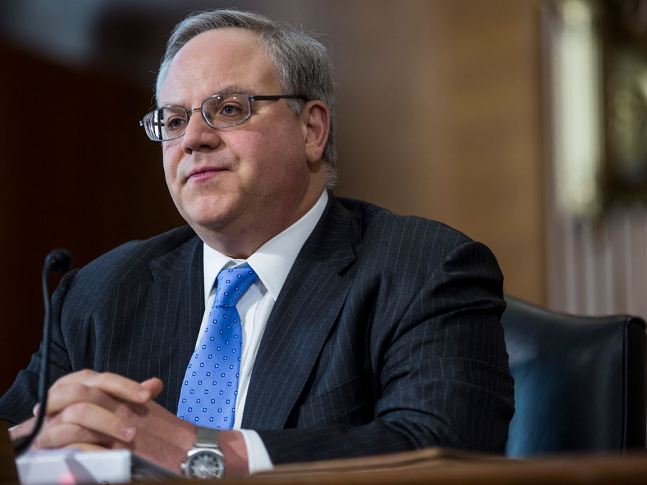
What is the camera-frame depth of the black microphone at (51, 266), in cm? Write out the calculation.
Edge pixels: (60, 248), (23, 452)
True span across the line of sight: about 20.2 cm
Span in pixels = sqrt((60 - 23)^2 + (452 - 248)^2) = 207 px
Focal length: about 3260 px
Distance from the camera = focal length * true span / span in pixels = 3260 * 20.2 / 207 = 318.1 cm
